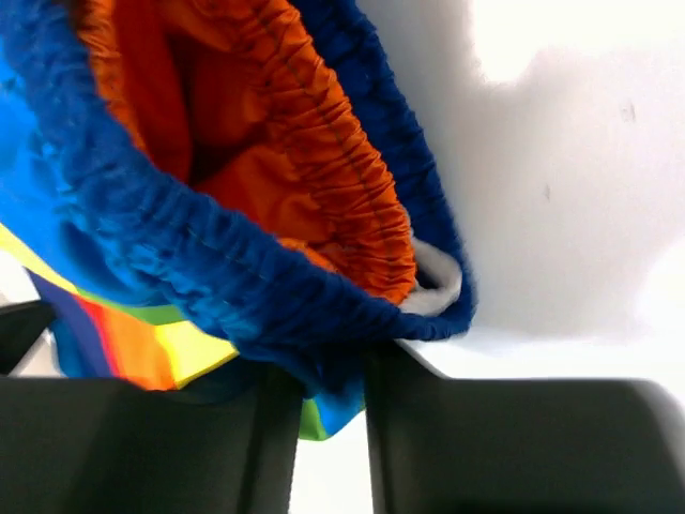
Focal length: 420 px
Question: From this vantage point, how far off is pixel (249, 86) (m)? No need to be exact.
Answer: 0.10 meters

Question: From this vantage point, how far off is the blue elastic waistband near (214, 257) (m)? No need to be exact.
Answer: 0.08 meters

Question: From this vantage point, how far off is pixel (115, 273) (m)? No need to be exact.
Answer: 0.09 meters

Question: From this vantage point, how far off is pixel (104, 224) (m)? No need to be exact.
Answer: 0.07 meters

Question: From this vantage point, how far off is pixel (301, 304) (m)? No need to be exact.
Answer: 0.09 meters

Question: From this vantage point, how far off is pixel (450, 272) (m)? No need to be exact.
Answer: 0.11 meters

